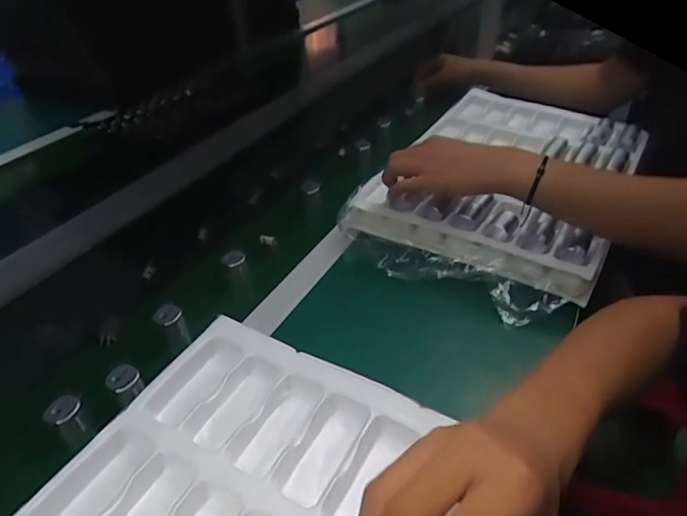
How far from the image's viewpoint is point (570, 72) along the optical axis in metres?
0.955

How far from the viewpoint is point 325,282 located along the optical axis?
63.0cm

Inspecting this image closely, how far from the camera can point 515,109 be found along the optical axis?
0.871 m

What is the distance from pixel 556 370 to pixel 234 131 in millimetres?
1012

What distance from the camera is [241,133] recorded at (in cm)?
120.0

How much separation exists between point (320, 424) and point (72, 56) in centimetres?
108.6

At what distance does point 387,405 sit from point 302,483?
0.090 m

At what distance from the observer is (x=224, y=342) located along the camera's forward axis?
452 mm

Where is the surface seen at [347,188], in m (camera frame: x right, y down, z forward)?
(0.007, -0.137, 0.962)

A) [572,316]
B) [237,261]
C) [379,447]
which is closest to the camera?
[379,447]

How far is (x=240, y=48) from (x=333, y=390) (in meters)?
1.164

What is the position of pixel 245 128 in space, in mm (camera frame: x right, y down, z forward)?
(-239, -317, 1193)

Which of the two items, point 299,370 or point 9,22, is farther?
point 9,22

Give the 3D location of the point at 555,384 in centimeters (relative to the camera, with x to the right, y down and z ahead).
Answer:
(15.2, 9.1, 35.1)

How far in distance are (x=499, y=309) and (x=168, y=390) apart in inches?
13.93

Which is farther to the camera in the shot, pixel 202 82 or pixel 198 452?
pixel 202 82

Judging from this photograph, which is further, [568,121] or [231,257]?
[568,121]

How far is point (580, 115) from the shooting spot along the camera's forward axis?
82.1 cm

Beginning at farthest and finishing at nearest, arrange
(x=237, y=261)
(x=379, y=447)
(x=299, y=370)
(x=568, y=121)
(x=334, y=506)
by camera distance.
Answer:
(x=568, y=121), (x=237, y=261), (x=299, y=370), (x=379, y=447), (x=334, y=506)

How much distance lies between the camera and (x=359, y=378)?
415 millimetres

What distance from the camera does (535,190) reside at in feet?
1.729

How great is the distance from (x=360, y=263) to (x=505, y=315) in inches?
7.51

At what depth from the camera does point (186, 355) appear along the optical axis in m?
0.440
